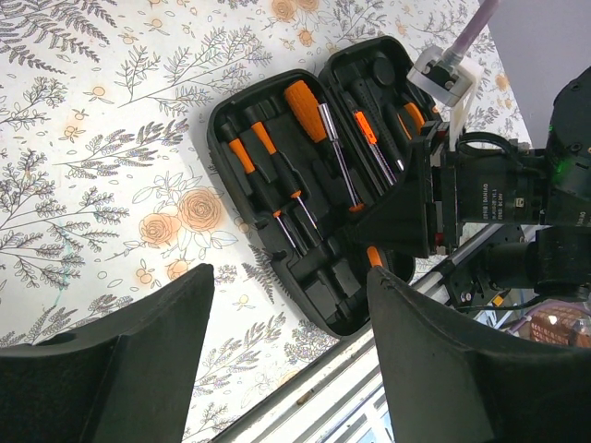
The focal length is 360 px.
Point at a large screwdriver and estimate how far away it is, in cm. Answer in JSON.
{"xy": [257, 182], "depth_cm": 31.8}
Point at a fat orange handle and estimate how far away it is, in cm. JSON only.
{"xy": [236, 147], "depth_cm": 31.5}
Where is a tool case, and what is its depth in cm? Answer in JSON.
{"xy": [317, 237], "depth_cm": 34.5}
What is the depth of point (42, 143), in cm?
26.7
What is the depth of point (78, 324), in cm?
26.3
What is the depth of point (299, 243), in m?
0.33
